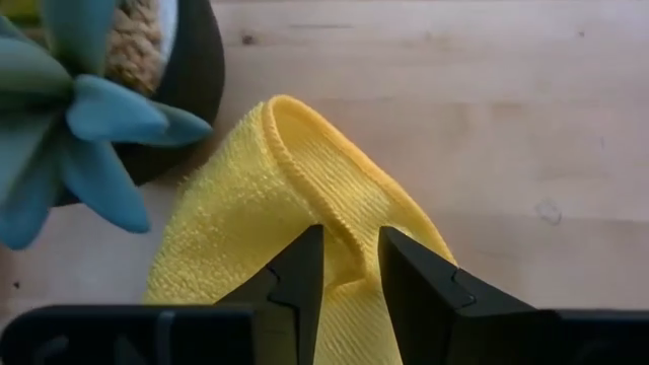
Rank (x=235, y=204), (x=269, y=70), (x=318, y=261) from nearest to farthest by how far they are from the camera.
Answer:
(x=318, y=261) < (x=235, y=204) < (x=269, y=70)

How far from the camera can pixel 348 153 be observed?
0.124 m

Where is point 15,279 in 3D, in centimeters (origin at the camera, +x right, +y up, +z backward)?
(-13.2, -4.0, -13.8)

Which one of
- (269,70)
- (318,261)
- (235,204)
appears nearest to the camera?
(318,261)

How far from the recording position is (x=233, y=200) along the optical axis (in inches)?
4.53

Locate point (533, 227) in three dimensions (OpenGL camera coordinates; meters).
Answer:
(0.077, -0.016, -0.122)

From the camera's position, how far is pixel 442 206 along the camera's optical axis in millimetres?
126

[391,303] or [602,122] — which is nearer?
[391,303]

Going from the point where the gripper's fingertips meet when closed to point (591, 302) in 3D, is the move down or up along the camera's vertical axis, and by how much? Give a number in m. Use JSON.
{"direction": "down", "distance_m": 0.024}

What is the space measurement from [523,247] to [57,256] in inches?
7.42

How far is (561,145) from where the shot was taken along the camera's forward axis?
0.406ft

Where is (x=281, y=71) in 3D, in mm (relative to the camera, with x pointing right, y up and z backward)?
(-19, 47, -136)

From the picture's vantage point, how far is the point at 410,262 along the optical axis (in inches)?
3.04

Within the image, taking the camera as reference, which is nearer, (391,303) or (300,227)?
(391,303)

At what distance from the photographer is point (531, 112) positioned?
0.126 metres

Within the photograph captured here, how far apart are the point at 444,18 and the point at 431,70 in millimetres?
22

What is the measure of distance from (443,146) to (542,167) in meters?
0.037

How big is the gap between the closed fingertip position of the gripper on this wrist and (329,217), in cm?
1.3

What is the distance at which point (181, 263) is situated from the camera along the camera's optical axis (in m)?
0.117

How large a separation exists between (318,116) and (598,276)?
0.119m

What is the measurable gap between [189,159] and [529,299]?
143mm

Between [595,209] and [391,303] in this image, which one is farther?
[595,209]

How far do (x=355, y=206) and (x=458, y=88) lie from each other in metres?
0.063

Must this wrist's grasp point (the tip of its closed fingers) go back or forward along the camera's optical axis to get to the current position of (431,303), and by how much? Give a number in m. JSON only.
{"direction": "back", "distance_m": 0.044}

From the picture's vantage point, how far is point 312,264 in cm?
8.0

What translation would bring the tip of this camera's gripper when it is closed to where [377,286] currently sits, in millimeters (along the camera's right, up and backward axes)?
(8, -17, -9)

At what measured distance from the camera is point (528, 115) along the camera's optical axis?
12.6 cm
